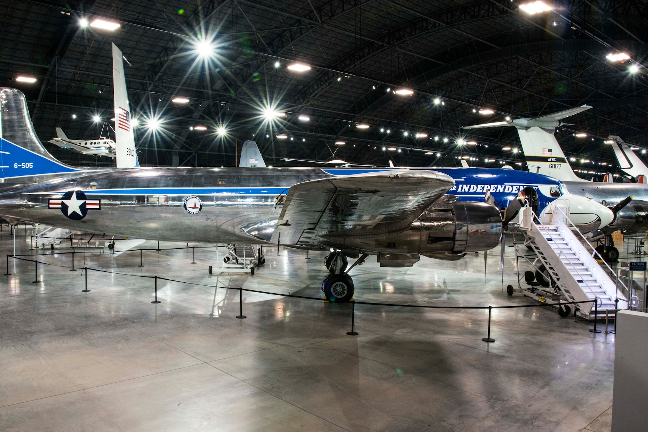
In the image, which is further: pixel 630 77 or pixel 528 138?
pixel 630 77

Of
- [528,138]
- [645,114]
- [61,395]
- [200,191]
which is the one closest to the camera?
[61,395]

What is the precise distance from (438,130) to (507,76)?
12.5 m

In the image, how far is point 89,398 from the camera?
5.53 m

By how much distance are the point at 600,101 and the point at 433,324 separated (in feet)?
150

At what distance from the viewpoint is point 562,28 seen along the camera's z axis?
2961cm

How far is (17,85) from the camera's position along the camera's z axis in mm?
30002

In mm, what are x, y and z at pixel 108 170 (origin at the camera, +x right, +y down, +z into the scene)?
(-6696, -1420, 12195)

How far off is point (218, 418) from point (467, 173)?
41.8 ft

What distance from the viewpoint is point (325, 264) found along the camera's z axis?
43.6 feet

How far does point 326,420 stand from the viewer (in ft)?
16.8

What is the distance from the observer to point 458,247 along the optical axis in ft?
34.7

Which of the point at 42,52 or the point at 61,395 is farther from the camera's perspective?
the point at 42,52

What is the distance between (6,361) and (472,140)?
2360 inches

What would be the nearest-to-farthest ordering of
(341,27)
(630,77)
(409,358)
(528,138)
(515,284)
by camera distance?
(409,358) < (515,284) < (528,138) < (341,27) < (630,77)

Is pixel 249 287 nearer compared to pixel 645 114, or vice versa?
pixel 249 287

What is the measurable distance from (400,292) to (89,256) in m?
16.5

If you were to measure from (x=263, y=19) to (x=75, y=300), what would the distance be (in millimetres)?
22799

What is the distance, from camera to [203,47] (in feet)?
75.0

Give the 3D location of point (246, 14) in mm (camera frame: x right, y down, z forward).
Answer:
(-5144, -13411, 26424)

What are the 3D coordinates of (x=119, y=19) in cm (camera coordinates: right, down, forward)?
(-1169, -1123, 2231)

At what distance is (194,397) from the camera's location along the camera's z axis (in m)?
5.63

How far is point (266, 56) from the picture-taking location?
1166 inches
